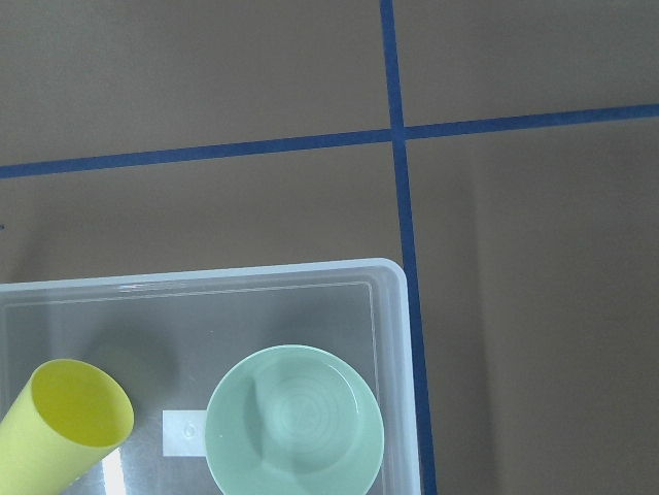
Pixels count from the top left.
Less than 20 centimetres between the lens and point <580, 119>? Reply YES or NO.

NO

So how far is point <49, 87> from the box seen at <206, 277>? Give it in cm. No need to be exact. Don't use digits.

Twenty-three centimetres

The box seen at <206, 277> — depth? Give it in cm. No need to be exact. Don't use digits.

Twenty-seven centimetres

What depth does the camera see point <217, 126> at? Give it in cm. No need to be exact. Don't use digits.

Thirty-seven centimetres

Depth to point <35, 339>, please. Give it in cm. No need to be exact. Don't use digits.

Thirty-seven centimetres

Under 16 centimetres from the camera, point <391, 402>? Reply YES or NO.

NO

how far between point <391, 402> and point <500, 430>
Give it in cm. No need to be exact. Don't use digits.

Eight centimetres

